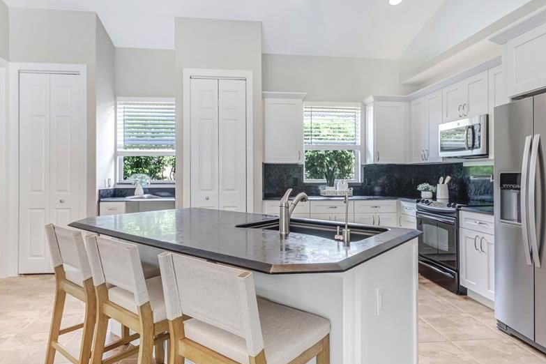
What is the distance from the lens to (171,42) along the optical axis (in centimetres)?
496

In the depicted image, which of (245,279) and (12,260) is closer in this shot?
(245,279)

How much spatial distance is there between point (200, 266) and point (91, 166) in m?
3.81

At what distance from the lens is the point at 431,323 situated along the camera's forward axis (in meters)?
2.91

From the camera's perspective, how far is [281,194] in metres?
5.05

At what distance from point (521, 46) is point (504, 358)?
90.4 inches

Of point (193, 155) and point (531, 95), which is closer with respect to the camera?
point (531, 95)

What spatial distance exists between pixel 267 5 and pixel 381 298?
3.92 meters

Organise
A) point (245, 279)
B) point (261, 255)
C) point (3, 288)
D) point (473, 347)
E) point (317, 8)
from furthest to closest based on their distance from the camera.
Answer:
point (317, 8) → point (3, 288) → point (473, 347) → point (261, 255) → point (245, 279)

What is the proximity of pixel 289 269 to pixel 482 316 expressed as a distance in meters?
2.75

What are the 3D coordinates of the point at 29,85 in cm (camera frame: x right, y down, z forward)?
(-297, -117, 426)

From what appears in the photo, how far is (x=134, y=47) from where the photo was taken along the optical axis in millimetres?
5059

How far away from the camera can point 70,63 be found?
14.1 feet

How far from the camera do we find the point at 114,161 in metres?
5.16

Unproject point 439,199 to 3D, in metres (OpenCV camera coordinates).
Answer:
(2.05, 0.21, 4.23)

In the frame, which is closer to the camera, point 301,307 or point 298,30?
point 301,307

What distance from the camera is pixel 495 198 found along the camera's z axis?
273cm

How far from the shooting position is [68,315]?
9.96ft

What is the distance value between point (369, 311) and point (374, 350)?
0.65ft

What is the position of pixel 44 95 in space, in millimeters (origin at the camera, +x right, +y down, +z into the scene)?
(-2811, -1062, 4284)

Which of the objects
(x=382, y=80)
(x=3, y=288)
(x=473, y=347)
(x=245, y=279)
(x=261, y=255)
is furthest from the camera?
(x=382, y=80)

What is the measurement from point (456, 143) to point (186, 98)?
3241mm

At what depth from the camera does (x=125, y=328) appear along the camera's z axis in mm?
2484
